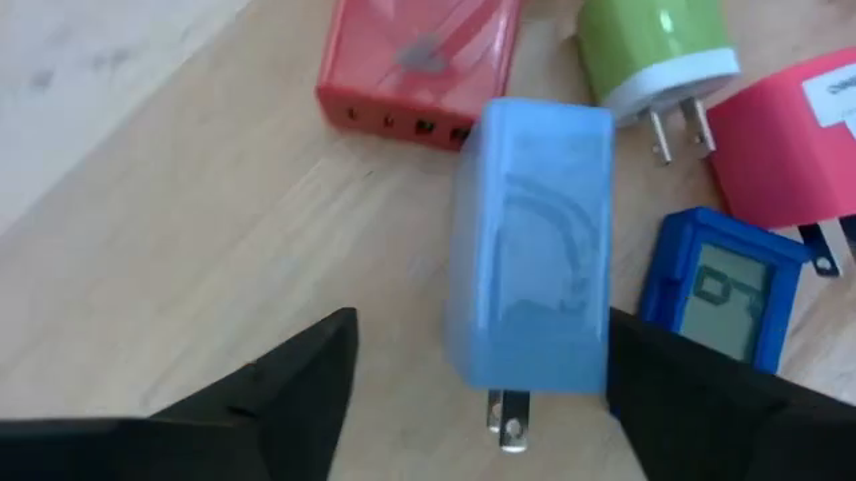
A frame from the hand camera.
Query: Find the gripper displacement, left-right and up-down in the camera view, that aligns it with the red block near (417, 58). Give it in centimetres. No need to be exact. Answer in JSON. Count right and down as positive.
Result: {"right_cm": -1, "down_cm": -6}
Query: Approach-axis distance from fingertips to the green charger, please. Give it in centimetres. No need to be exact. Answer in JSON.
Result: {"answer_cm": 2}
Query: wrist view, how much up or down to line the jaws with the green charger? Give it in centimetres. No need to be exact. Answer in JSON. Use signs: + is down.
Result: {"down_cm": -6}
